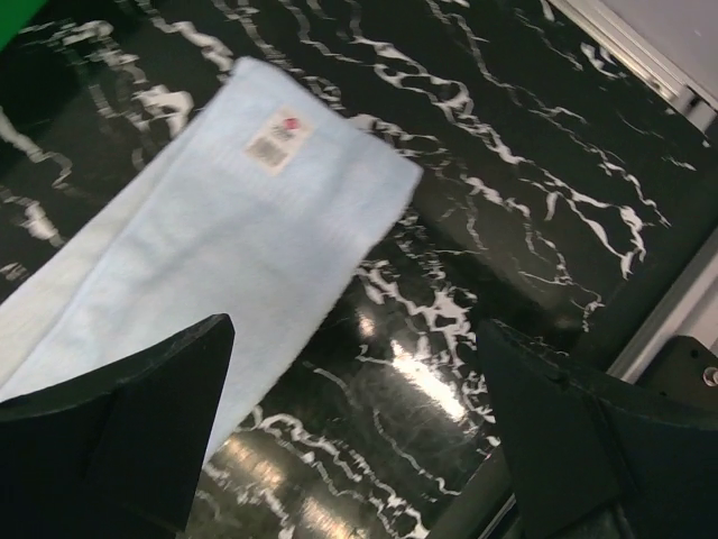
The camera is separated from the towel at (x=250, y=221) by 315 millimeters.
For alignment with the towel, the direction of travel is left.
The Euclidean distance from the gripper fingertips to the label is 215 millimeters.
